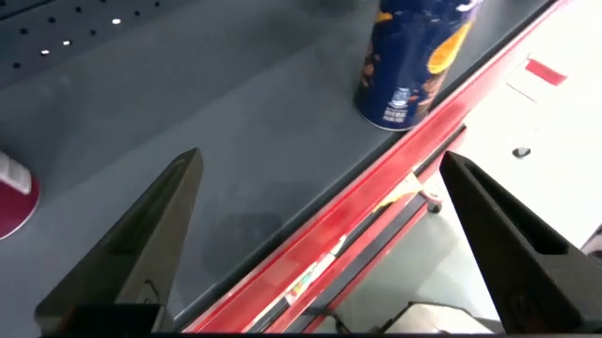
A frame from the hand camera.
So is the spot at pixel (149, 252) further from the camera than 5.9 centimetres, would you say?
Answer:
Yes
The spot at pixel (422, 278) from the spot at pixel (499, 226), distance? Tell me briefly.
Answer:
About 116.3 centimetres.
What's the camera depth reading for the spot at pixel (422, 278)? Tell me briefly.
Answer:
About 112.9 centimetres.
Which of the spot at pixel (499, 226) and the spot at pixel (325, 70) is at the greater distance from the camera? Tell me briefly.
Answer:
That would be the spot at pixel (325, 70).
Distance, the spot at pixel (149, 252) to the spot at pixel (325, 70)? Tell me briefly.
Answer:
It's about 26.8 centimetres.
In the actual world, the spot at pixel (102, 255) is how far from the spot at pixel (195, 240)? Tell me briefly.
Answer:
Straight line: 14.7 centimetres.
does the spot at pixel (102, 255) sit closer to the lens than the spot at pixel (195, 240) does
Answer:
Yes
